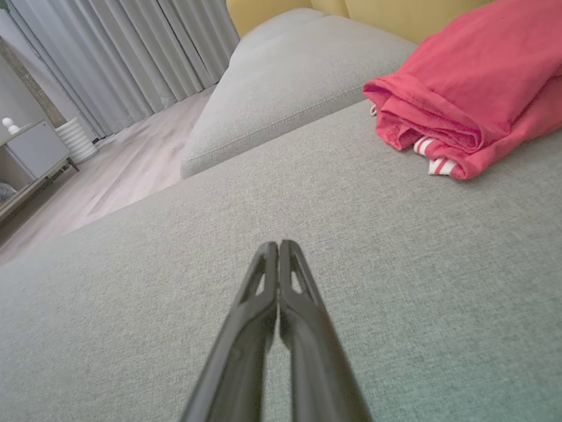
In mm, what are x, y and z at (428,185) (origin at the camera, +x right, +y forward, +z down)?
(100, 231, -17)

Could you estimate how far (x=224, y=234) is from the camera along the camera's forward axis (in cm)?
27.9

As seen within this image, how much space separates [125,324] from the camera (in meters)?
0.242

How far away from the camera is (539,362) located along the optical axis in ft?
0.431

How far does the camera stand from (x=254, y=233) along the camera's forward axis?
10.38 inches

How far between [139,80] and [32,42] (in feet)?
3.559

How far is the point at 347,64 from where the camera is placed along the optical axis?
665 mm

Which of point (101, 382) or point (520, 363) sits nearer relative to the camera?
point (520, 363)

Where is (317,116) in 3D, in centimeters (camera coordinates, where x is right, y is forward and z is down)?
(6.8, 63.5, -17.6)

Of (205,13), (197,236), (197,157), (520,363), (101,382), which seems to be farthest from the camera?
(205,13)

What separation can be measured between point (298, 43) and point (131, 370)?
3.411ft

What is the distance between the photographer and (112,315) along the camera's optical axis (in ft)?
0.836

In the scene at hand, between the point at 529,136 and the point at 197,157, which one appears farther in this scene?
the point at 197,157

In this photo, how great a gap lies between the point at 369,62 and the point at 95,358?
0.636 meters

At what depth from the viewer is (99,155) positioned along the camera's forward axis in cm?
302.5

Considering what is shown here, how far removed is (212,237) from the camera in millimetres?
283

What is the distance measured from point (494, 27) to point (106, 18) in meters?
3.914

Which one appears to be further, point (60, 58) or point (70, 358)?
point (60, 58)

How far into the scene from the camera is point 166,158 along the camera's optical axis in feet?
6.711

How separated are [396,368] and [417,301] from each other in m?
0.036

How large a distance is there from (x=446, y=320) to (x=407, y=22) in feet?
2.643

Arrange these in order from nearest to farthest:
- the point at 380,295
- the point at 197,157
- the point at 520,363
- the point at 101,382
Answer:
the point at 520,363
the point at 380,295
the point at 101,382
the point at 197,157

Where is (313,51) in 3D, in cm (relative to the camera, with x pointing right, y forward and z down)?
(8.0, 84.6, -39.4)
